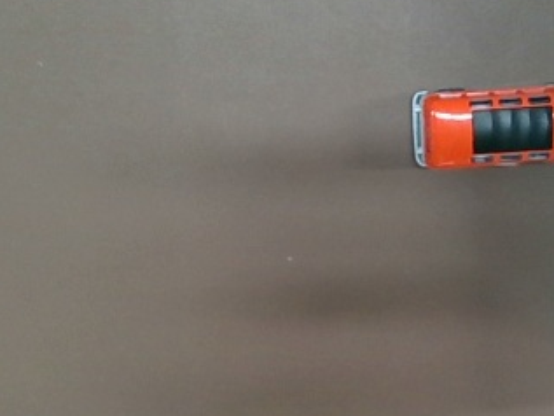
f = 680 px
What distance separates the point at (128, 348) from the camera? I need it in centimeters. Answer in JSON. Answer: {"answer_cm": 52.9}
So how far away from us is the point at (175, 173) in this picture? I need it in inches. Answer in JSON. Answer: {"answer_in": 19.5}
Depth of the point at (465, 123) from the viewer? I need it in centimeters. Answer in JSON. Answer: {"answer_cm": 41.3}
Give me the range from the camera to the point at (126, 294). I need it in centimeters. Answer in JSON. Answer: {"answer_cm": 52.0}
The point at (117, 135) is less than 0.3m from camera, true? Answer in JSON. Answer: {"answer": false}
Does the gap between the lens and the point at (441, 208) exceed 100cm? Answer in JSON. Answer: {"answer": false}
